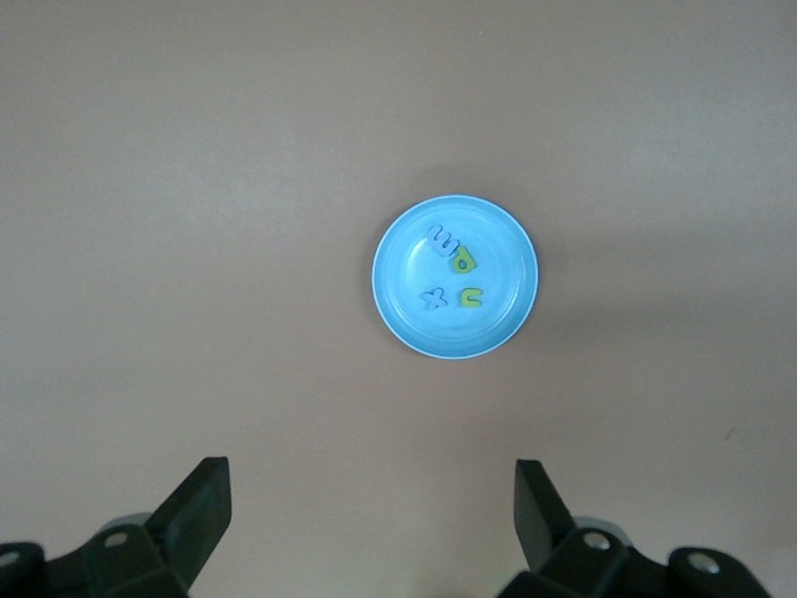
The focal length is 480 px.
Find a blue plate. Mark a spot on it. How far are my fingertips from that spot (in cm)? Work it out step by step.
Where the fingertips would meet: pixel (372, 486), depth ≈ 16.4 cm
Blue plate: pixel (455, 262), depth ≈ 59.9 cm
Ahead = object depth - fingertip depth = 59.9 - 16.4 = 43.5 cm
Right of the fingertips ≈ 7.6 cm
Down from the fingertips ≈ -11.4 cm
Distance = √(ahead² + right² + down²) = √(43.5² + 7.6² + (-11.4)²) = 45.6 cm
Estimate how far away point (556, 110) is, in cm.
56.9
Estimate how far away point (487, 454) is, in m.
0.650
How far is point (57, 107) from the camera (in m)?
0.585
